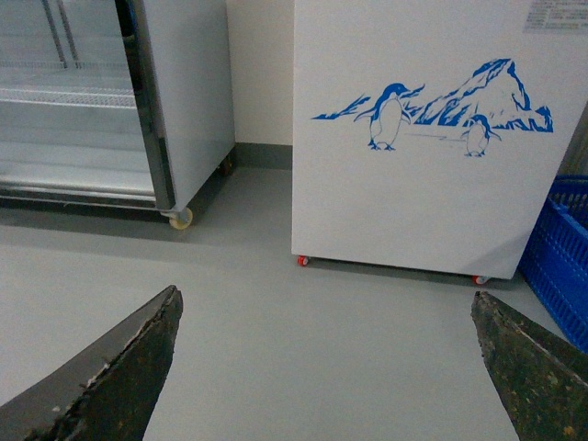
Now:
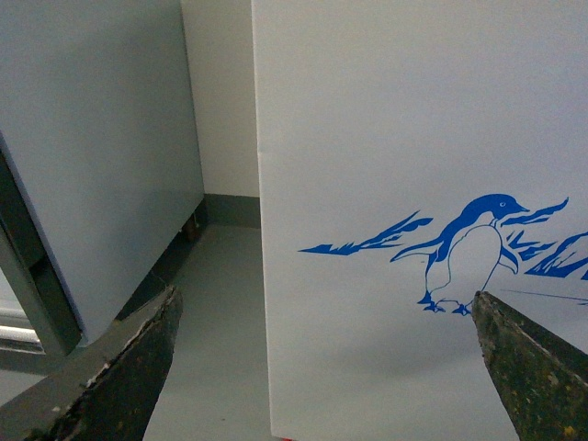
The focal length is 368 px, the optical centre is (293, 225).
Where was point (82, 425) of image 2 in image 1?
on the gripper
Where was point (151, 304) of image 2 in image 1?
on the gripper
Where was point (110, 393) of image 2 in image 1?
on the gripper
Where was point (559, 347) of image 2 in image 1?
on the gripper
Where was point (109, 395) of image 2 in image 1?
on the gripper
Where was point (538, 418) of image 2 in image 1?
on the gripper
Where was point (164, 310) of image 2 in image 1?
on the gripper
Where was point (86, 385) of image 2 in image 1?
on the gripper
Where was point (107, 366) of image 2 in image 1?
on the gripper
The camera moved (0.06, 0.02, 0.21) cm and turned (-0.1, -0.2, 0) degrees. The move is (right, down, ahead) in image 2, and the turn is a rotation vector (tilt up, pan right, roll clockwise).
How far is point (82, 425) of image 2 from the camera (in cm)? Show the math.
Match in image 1: it moves with the camera, so can't triangulate
Depth ≈ 6.1 cm
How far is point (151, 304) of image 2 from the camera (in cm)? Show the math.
Match in image 1: it moves with the camera, so can't triangulate
Depth ≈ 8.6 cm
